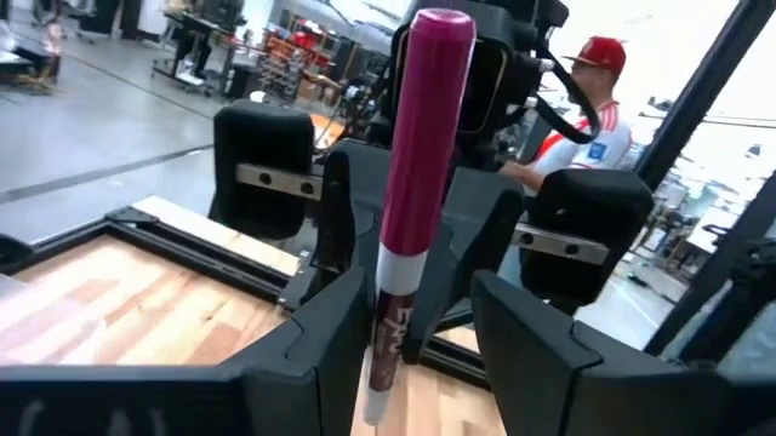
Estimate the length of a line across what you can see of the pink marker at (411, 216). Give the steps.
True size ≈ 1.2 cm
Endpoints: (384, 211), (437, 222)
Size in pixels = √((437 - 384)² + (222 - 211)²) = 54 px
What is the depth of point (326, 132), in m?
2.098
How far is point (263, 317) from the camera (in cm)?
61.6
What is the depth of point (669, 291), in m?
4.399
